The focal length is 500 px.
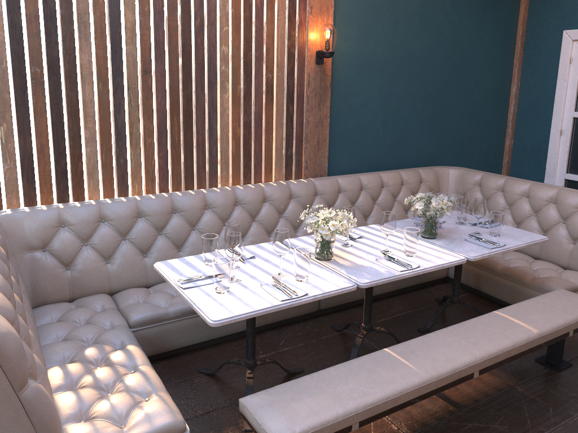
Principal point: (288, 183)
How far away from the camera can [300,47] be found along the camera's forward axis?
399 cm

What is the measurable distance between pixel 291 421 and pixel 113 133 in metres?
2.29

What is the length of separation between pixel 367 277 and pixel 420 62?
112 inches

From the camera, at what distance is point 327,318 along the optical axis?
3.57m

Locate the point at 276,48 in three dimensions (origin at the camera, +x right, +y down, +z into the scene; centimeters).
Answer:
(-10, -105, 389)

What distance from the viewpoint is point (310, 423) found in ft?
6.21

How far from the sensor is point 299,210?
396cm

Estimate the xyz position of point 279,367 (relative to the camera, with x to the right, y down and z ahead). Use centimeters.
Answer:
(-6, 109, 295)

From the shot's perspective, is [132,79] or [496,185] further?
[496,185]

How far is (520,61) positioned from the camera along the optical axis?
5.46m

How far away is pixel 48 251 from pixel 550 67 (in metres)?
5.00

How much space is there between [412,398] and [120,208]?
212 centimetres

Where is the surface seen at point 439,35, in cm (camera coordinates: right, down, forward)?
(146, -142, 482)

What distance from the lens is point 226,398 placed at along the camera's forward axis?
2.65 m

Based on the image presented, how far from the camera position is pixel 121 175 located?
3439mm

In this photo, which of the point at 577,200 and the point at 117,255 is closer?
the point at 117,255

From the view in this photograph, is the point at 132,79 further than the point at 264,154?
No

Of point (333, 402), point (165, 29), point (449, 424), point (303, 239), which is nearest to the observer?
point (333, 402)

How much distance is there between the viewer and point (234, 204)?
370 cm

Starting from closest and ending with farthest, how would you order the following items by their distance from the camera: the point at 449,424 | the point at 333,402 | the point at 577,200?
1. the point at 333,402
2. the point at 449,424
3. the point at 577,200

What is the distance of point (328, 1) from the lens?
13.3 feet

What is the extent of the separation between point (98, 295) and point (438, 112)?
11.7ft

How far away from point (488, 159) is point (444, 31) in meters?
1.58
